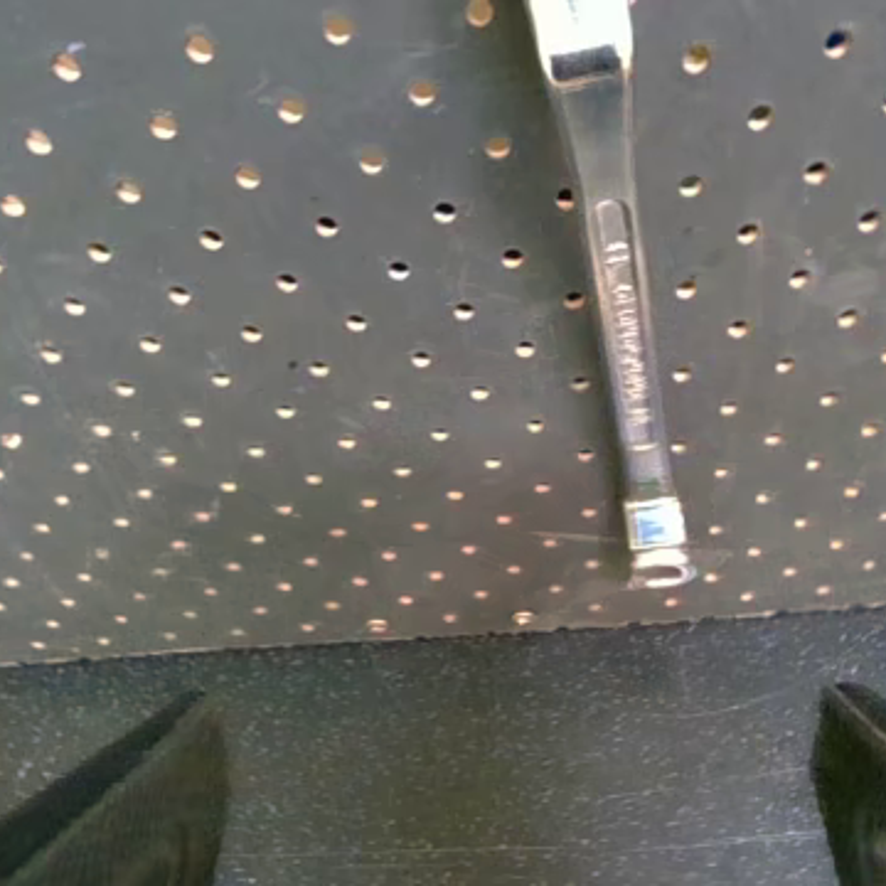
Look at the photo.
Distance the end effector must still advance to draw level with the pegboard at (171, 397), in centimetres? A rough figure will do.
Around 11 cm.
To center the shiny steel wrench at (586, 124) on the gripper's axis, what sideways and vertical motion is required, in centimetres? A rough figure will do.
Right by 1 cm; up by 6 cm.
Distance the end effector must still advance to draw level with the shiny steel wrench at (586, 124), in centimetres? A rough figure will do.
Around 9 cm.
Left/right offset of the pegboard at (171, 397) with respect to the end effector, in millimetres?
Left by 94 mm.
